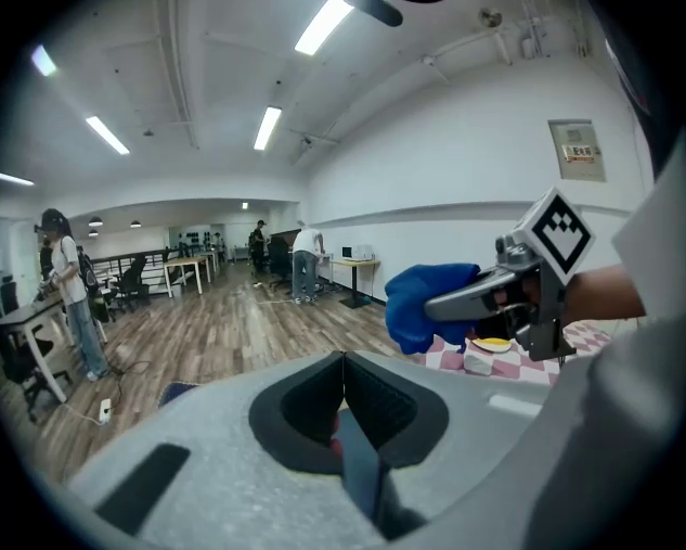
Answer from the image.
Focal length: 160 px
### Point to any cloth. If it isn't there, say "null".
408,303

